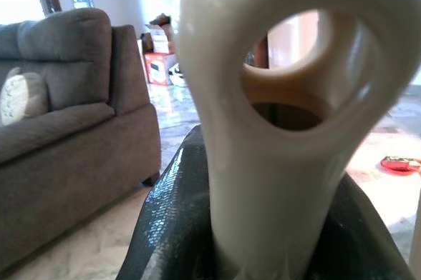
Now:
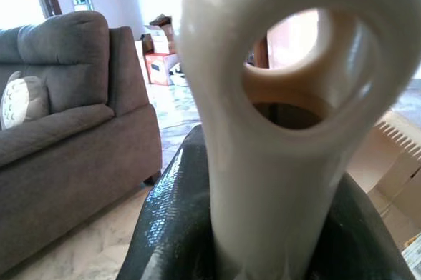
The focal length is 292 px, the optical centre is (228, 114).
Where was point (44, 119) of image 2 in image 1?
[43, 117]
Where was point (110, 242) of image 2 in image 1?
[108, 243]
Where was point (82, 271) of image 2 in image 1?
[78, 272]
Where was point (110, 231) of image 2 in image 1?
[107, 231]
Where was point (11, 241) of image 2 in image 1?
[6, 241]
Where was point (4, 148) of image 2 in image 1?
[2, 146]
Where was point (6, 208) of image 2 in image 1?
[3, 207]
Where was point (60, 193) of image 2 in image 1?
[58, 192]
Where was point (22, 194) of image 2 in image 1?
[19, 193]
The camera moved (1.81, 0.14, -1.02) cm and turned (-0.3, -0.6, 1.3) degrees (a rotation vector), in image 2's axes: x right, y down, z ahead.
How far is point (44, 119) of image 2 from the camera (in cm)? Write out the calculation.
Match in image 1: (43, 117)
Lens distortion: small
Without the rotation = (43, 117) rotated by (0.3, 0.6, -1.3) degrees = (47, 120)
Shift in x = 47 - 44 = 3 px, too small to triangulate
Depth by eye ≈ 92.7 cm
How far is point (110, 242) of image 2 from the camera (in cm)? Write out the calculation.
Match in image 1: (108, 243)
Lens distortion: small
Without the rotation = (108, 243) rotated by (0.3, 0.6, -1.3) degrees = (115, 243)
Shift in x = 115 - 110 = 5 px, too small to triangulate
Depth by eye ≈ 104.3 cm
